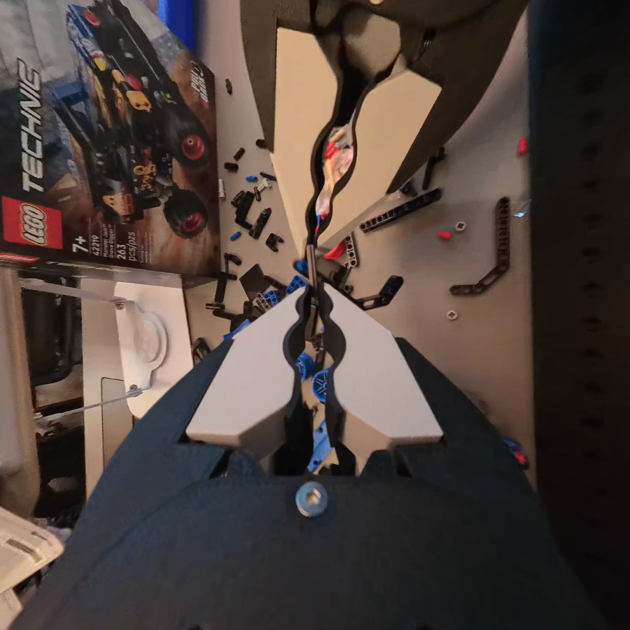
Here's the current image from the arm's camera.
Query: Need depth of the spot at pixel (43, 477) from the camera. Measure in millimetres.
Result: That's 1558 mm.
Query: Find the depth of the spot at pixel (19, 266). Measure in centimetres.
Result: Looks like 21.3 cm.
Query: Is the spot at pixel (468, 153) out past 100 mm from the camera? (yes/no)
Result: Yes
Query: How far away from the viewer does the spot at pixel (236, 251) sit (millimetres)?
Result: About 324 mm from the camera.
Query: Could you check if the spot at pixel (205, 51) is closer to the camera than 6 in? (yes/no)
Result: No
